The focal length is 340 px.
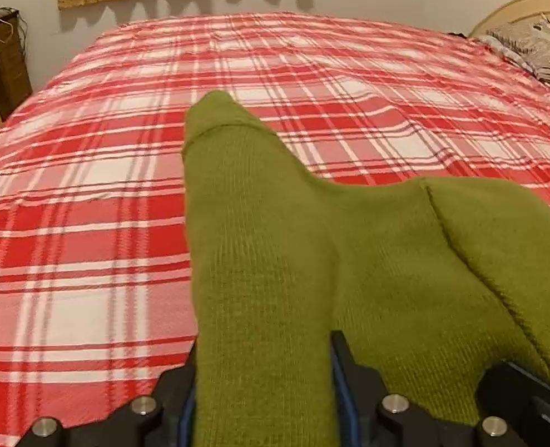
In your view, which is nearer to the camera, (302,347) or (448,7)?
(302,347)

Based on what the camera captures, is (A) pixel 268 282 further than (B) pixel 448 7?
No

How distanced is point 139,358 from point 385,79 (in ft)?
1.860

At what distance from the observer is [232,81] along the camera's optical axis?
481mm

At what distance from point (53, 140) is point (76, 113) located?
0.074m

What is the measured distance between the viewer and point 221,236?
0.389ft

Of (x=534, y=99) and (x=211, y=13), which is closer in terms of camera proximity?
(x=534, y=99)

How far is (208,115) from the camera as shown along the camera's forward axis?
0.194m

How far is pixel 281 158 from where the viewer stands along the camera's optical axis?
0.166m

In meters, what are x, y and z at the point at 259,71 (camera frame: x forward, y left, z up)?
(0.521, 0.023, 0.250)

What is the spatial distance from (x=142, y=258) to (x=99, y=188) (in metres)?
0.099

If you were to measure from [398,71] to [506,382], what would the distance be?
2.135 ft

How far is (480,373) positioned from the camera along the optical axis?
0.333ft

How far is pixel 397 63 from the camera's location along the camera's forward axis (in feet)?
2.145

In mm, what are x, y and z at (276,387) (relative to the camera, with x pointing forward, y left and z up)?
(81, -1, -43)

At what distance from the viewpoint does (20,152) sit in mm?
318

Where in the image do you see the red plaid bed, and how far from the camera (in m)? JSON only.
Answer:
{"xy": [56, 208], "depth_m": 0.247}

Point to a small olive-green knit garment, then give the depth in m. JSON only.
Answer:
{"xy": [278, 263], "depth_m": 0.112}

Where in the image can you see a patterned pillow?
[540, 52]

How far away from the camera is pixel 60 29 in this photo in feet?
5.002
